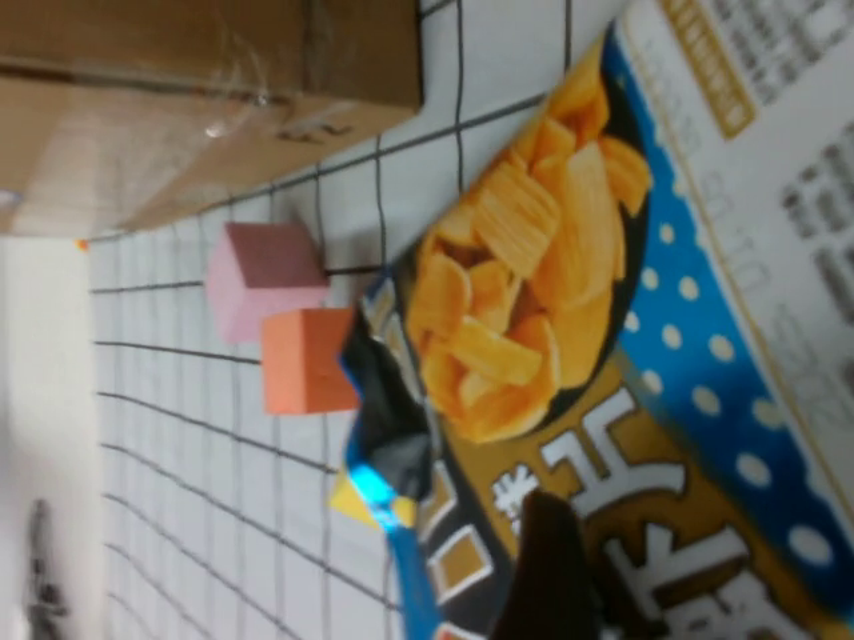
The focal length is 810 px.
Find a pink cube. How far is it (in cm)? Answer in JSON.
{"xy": [264, 272], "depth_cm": 29.4}
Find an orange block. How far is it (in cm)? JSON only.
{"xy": [307, 380], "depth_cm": 24.7}
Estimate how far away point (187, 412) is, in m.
0.42
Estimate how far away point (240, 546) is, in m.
0.37
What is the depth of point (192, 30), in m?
0.20
